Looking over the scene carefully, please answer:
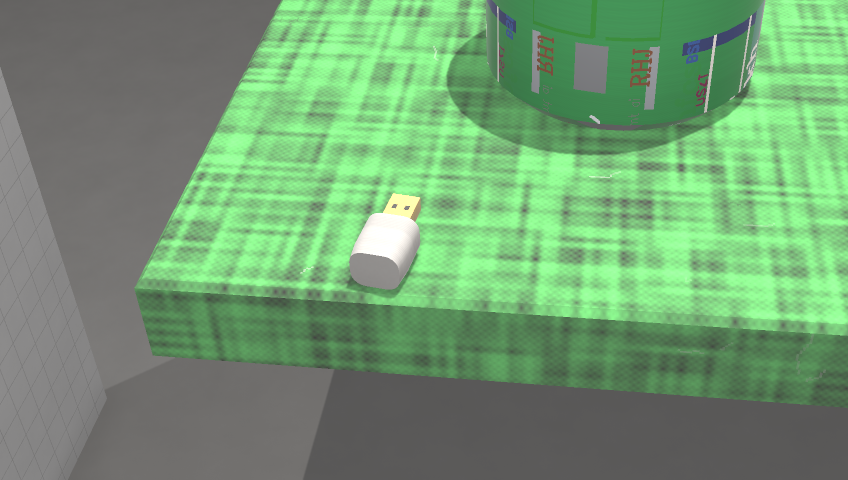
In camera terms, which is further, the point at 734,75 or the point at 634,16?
the point at 734,75

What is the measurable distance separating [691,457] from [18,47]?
1201 mm

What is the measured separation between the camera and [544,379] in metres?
0.31

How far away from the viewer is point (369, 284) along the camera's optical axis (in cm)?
30.4

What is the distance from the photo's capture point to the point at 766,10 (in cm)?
41.1

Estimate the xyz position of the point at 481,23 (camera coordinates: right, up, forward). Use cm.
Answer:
(2.1, 7.9, 41.4)

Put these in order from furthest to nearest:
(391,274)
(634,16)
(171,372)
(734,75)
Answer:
(171,372) → (734,75) → (634,16) → (391,274)

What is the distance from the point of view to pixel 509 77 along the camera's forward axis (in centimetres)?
36.2

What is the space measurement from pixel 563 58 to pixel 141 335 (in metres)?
0.97

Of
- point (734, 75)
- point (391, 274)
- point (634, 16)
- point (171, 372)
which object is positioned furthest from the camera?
point (171, 372)

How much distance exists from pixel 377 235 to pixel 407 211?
0.051ft

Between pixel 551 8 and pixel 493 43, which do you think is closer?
pixel 551 8

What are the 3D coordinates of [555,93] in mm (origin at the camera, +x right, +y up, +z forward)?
(40, 45, 349)

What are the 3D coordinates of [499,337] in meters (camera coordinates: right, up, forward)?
(0.020, -0.026, 0.303)

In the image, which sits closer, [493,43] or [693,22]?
[693,22]

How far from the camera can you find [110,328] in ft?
4.07

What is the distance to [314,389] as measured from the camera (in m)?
1.16

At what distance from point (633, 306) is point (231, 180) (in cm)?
12.8

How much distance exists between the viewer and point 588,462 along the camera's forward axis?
1067 mm

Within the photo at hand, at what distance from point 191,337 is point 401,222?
6.9 centimetres

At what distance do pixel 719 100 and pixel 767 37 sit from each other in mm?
59

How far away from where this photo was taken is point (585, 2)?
32.5 centimetres

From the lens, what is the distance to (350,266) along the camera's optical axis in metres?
0.30
